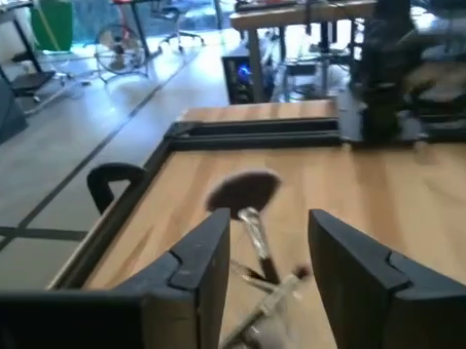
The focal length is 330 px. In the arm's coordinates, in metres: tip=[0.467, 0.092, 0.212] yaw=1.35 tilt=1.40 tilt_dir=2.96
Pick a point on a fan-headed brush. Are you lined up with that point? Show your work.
Fan-headed brush: pixel (244, 191)
Spot straight below the gripper: below the picture
Offset right in the picture: about -0.027 m
Offset up in the picture: about 0.163 m
Picture right, in the arm's axes = (cos(yaw), sin(yaw)) = (cos(1.35), sin(1.35)) = (0.219, 0.976)
Picture up, in the arm's axes = (-sin(yaw), cos(yaw)) = (-0.976, 0.219)
Move = offset right * picture right + offset up * picture up = -0.027 * (0.219, 0.976) + 0.163 * (-0.976, 0.219) = (-0.165, 0.009) m
Goal = tip + move = (0.467, 0.092) + (-0.165, 0.009) = (0.302, 0.101) m
Length of the move = sqrt((-0.165)^2 + 0.009^2) = 0.165 m
Lined up (within 0.02 m)? 0.165 >= 0.02, so no
